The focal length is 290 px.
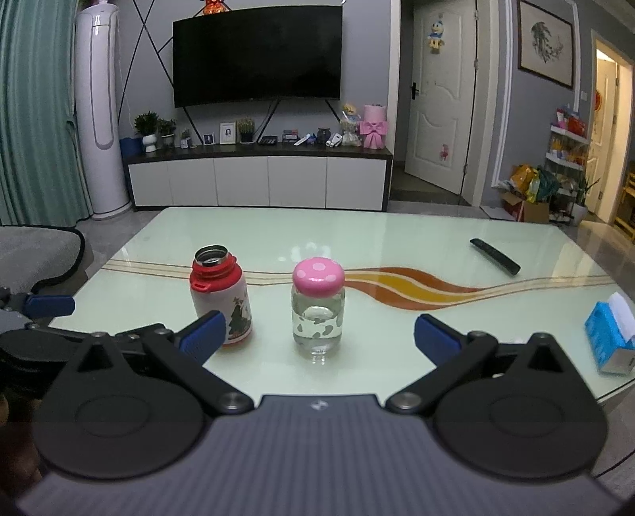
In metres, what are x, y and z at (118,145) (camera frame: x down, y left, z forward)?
(-0.804, 1.609, 1.860)

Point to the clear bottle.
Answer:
(318, 318)

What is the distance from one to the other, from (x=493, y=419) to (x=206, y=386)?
6.4 cm

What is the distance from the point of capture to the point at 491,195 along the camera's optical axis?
213.5 cm

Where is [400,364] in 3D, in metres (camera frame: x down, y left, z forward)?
(0.163, -0.112, 0.371)

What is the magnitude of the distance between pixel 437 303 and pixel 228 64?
1.976m

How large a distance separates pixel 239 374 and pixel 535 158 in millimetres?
2649

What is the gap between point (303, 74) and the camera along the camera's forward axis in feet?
5.624

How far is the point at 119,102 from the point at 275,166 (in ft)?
5.185

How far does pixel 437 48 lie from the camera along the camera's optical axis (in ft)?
6.765

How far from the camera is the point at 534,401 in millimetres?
45

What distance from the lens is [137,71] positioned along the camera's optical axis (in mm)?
1741

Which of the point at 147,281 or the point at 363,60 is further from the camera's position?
the point at 363,60

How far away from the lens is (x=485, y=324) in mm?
430

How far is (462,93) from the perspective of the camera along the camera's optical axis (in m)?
2.060

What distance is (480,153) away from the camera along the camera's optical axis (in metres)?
2.013

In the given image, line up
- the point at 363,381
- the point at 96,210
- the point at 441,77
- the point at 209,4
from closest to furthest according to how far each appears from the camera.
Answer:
the point at 363,381 → the point at 209,4 → the point at 96,210 → the point at 441,77

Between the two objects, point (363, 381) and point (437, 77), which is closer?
point (363, 381)
